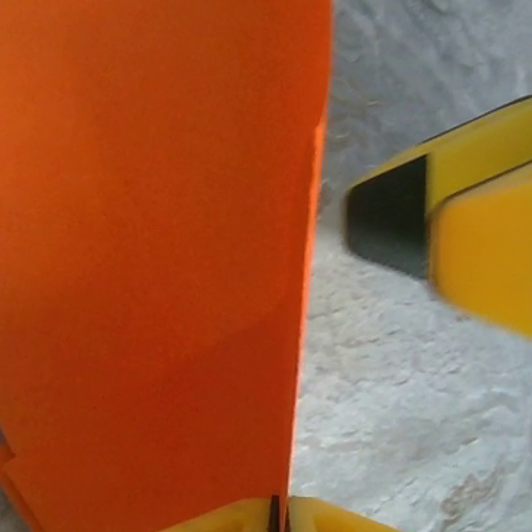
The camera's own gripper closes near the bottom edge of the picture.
<question>Advance the TCP 6 cm along its approach direction: would it remain short of the paper at (117, 225)? Answer yes or no.</question>
<answer>no</answer>
<question>Please report the up or down distance, in the wrist camera image, between the gripper's pointing line and the paper at (117, 225). Tell me briefly.</question>
<answer>3.8 cm up in the wrist view.</answer>
<question>Measure the sideways offset of the paper at (117, 225) from the jaws. Tell me briefly.</question>
<answer>It's 3.3 cm to the left.</answer>
